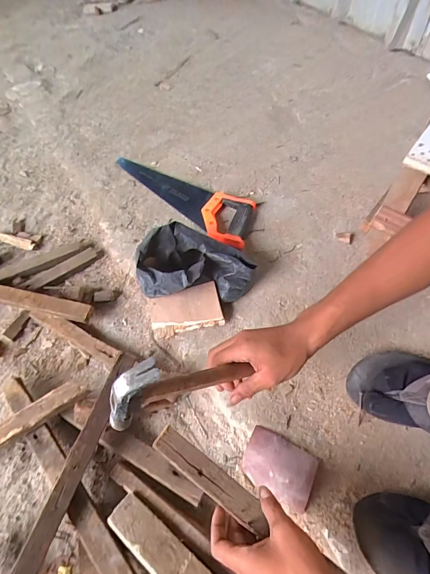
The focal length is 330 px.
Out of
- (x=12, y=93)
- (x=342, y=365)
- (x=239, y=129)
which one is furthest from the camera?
(x=12, y=93)

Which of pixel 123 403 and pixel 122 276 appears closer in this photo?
pixel 123 403

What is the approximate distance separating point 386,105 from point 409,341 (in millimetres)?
723

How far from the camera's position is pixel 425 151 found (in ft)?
1.599

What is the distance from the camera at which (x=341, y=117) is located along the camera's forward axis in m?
0.912

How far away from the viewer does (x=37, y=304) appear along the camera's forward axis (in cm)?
62.0

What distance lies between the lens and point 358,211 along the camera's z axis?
73.2 centimetres

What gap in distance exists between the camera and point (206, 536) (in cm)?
43.6

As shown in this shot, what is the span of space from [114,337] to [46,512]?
28.1 centimetres

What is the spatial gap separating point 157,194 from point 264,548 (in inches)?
27.41

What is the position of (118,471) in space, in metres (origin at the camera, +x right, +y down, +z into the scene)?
(-0.141, 0.270, 0.484)

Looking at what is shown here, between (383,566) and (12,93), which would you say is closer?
(383,566)

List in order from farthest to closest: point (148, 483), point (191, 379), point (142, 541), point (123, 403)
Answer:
point (148, 483)
point (142, 541)
point (191, 379)
point (123, 403)

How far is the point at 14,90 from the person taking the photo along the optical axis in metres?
1.115

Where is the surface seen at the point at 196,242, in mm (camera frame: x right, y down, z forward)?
(-33, -82, 604)

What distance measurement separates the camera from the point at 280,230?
2.334 ft

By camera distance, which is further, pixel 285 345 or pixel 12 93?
pixel 12 93

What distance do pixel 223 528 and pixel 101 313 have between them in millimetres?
418

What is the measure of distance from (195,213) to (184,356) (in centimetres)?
32.8

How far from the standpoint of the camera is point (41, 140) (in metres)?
0.959

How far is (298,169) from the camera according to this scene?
2.649 ft

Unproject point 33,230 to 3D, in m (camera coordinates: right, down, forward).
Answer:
(-0.426, -0.132, 0.776)

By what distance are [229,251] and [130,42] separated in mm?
1119
